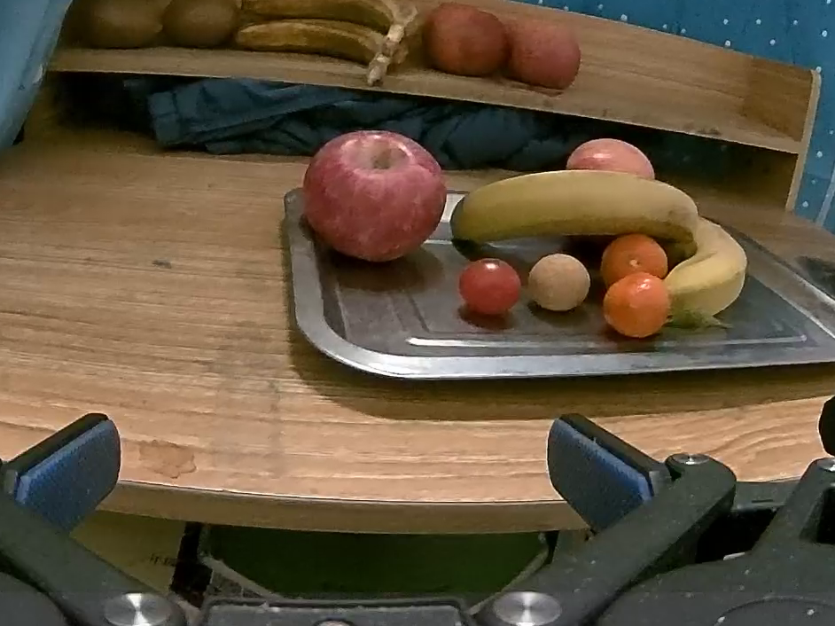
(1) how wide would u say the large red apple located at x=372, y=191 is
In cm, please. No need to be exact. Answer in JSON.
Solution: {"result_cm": 6}
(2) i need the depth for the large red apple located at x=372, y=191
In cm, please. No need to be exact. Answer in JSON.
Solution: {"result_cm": 29}
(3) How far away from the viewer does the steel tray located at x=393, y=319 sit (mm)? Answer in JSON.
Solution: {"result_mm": 266}
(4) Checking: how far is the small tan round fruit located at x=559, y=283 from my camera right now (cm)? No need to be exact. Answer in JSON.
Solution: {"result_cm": 28}
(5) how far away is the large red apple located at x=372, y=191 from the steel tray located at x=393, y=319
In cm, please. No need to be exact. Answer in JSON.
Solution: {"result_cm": 6}
